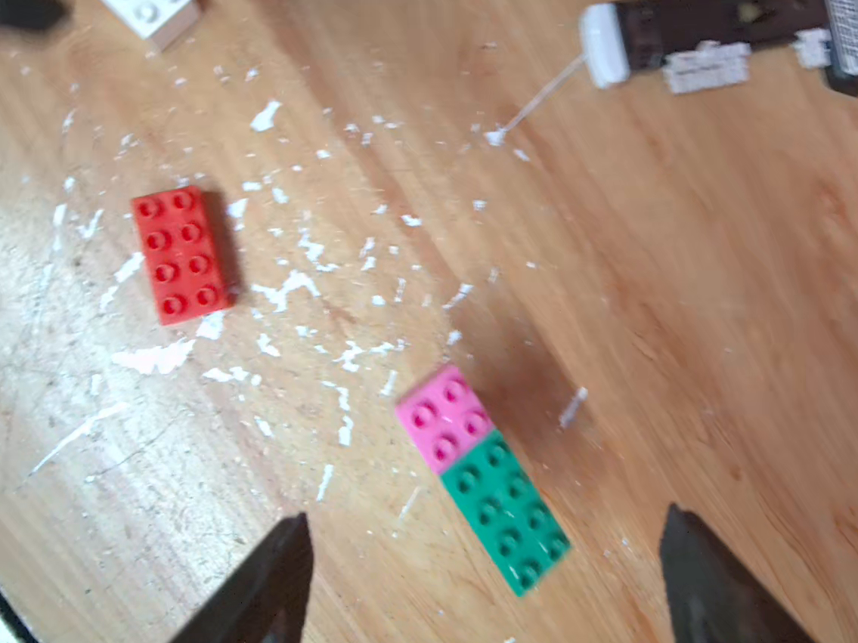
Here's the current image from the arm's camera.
**Question:** Say how far the tool tip is from the green brick at [526, 542].
A. 10in
B. 6in
**Answer:** B.

**Question:** The pink brick at [440, 413] left of the gripper?
A. Yes
B. No
**Answer:** A.

**Question:** how far forward must the claw go to be level with the pink brick at [440, 413]
A. 1in
B. 4in
C. 7in
D. 2in
**Answer:** B.

